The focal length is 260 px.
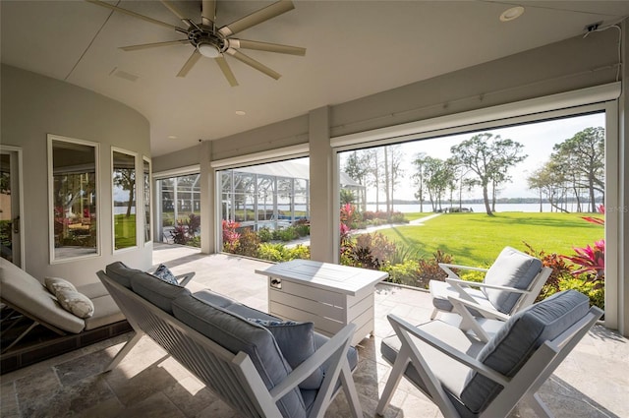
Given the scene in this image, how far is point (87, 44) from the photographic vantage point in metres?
2.70

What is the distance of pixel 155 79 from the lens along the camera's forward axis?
344cm

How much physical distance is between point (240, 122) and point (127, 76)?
2.07 m

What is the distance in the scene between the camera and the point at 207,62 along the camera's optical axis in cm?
306

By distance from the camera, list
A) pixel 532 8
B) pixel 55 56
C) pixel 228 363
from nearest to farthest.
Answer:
pixel 228 363
pixel 532 8
pixel 55 56

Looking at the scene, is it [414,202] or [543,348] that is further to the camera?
[414,202]

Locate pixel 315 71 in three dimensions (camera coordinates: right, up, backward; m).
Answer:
(0.02, 1.73, -3.25)

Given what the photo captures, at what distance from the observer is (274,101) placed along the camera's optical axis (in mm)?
4180

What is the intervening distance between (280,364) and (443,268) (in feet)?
7.45

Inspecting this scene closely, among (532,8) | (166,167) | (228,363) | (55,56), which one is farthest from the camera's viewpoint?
(166,167)

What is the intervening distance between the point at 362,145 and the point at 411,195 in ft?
3.75

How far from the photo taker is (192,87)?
12.1 feet

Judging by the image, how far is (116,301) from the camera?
1927 mm

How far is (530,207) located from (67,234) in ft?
20.7

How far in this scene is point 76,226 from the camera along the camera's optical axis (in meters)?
3.82

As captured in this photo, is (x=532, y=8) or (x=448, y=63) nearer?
(x=532, y=8)

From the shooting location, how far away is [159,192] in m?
8.90

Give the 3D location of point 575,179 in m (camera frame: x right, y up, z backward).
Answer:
(3.00, 0.34, -2.97)

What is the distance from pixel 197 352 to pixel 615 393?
2699mm

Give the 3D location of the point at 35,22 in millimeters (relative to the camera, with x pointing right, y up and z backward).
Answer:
(-2533, 1698, -2354)

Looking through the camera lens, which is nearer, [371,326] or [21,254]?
[371,326]

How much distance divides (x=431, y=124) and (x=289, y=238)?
4.42 m

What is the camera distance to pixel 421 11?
227 cm
